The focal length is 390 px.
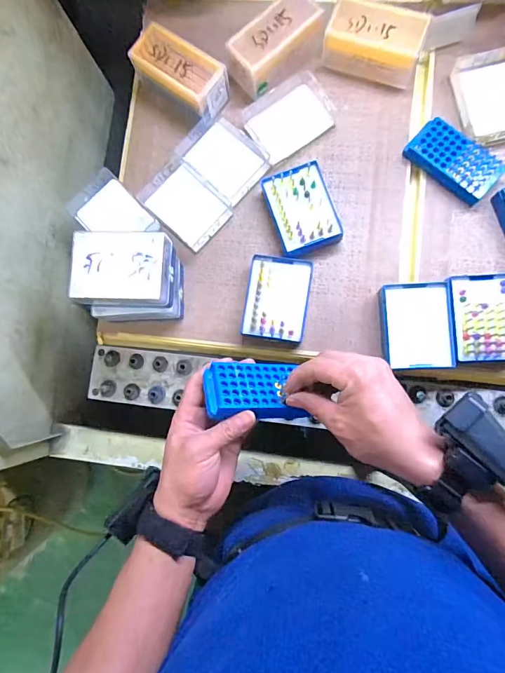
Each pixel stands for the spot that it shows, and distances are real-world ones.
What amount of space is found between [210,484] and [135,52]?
554 mm

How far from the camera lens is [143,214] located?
53.3cm

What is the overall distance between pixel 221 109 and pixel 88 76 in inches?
9.56

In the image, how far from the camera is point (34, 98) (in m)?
0.51

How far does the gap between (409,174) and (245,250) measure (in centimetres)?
24.1

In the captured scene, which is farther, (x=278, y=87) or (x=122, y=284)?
(x=278, y=87)

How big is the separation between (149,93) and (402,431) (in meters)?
0.58

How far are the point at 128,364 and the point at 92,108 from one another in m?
0.42

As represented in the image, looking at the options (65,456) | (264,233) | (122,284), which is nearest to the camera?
(122,284)

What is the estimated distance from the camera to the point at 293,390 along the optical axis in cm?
38.1

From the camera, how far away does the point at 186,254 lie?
54.0 cm

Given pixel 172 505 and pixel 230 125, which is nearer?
pixel 172 505

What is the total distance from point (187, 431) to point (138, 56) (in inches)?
19.50

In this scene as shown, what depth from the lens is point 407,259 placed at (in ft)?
1.69

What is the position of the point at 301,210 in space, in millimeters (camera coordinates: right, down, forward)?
(63, -162, 504)

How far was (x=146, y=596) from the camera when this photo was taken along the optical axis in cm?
34.1

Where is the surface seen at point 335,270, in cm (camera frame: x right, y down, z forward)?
(11.0, -8.7, 52.1)

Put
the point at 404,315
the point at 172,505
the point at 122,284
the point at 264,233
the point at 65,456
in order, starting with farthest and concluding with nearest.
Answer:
the point at 65,456 → the point at 264,233 → the point at 404,315 → the point at 122,284 → the point at 172,505

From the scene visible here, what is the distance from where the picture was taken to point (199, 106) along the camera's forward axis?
0.52 meters

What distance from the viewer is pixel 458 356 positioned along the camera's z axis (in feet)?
1.54

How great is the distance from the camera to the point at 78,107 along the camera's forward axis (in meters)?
0.60

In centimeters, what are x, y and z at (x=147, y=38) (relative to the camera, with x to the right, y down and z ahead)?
(-14.0, -39.8, 52.5)
